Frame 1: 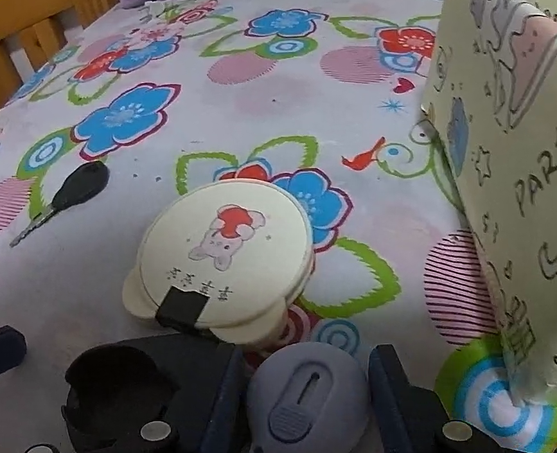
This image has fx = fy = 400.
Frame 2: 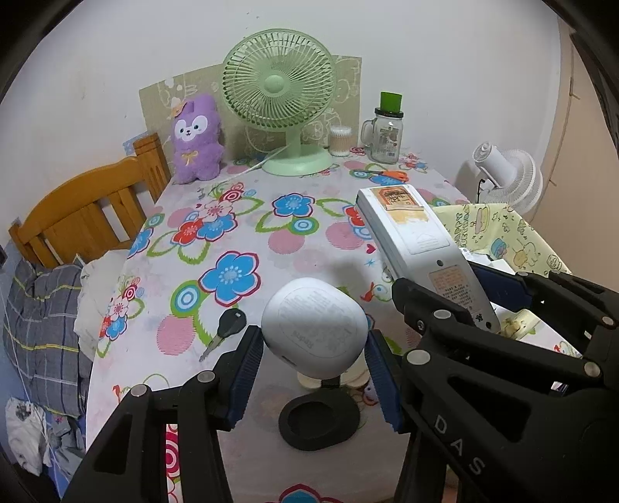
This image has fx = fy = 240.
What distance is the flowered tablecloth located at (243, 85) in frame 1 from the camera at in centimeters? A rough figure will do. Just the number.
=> 26
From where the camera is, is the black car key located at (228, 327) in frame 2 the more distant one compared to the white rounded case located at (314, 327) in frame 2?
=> Yes.
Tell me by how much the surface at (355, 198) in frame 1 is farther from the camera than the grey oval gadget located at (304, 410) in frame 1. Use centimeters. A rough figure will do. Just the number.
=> 7
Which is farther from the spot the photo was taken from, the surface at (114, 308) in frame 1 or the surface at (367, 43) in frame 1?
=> surface at (367, 43) in frame 1
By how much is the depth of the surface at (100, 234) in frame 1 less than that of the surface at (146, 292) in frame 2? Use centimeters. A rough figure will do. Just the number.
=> 10
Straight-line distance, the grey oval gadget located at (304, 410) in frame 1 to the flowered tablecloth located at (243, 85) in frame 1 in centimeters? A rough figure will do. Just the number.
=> 22
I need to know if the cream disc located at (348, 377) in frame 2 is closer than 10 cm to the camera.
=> No.
